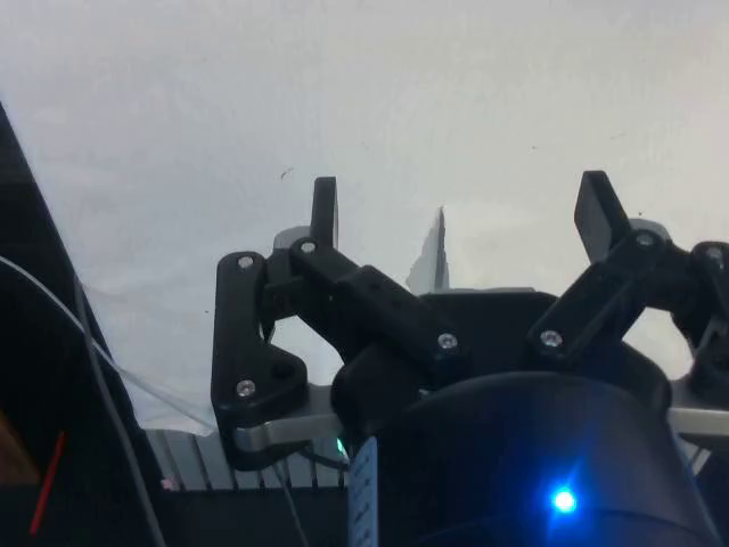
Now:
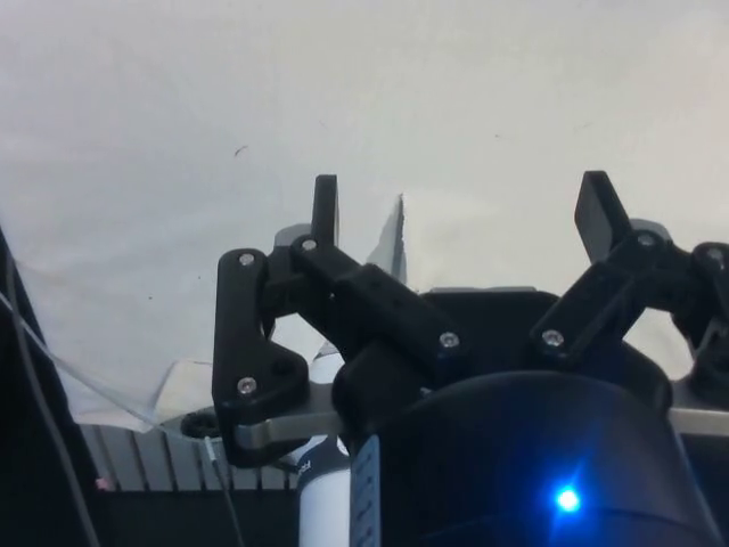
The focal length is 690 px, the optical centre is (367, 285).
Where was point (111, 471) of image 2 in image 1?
[175, 472]
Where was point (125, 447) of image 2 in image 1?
[188, 449]
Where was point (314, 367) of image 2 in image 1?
hidden
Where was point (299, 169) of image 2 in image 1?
[341, 188]
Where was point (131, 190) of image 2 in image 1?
[186, 215]
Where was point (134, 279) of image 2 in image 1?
[191, 296]
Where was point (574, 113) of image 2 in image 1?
[609, 122]
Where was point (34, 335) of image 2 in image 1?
[103, 352]
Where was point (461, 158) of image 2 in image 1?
[498, 171]
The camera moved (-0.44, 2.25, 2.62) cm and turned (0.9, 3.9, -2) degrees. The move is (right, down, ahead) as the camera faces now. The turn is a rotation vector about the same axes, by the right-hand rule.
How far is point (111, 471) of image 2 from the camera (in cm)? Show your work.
Same point in image 1: (175, 472)
Lens distortion: small
With the camera's turn undone = (175, 472) rotated by (-0.9, -3.9, 2) degrees = (116, 480)
Parallax in y = 480 - 471 = 9 px, too small to triangulate
Estimated depth ≈ 104.6 cm
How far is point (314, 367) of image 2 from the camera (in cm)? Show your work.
Same point in image 1: hidden, so can't triangulate
Estimated depth ≈ 79.2 cm
